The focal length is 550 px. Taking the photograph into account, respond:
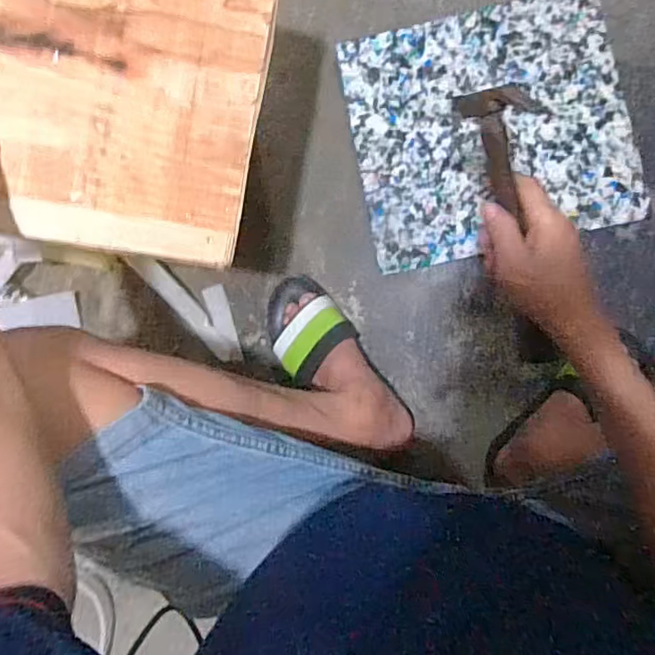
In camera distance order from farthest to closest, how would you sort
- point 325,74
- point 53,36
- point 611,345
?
point 325,74, point 53,36, point 611,345

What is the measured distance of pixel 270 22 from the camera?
1.536ft

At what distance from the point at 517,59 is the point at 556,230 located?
1.307ft

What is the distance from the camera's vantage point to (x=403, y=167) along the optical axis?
712mm

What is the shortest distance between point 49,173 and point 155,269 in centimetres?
30.8

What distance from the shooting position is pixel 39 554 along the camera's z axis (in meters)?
0.355

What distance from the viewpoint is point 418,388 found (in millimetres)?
765

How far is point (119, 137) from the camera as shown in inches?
17.94

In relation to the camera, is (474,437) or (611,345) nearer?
(611,345)

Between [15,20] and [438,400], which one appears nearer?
[15,20]

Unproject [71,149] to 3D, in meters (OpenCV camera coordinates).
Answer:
(-0.211, -0.152, 0.452)

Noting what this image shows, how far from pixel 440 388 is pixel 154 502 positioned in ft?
1.358

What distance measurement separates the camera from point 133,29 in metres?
0.443

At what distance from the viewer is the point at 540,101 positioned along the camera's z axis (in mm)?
669

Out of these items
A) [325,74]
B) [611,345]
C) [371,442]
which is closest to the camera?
[611,345]

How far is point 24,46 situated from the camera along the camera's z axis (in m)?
0.426

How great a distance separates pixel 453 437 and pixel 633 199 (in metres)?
0.393

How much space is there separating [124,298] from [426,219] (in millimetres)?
442

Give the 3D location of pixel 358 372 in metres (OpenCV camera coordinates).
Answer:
(0.041, 0.046, 0.673)

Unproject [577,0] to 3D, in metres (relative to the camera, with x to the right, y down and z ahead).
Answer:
(0.340, -0.442, 0.642)

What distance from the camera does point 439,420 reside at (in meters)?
0.761

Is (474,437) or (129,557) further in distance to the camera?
(474,437)

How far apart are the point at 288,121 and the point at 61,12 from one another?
1.185 ft
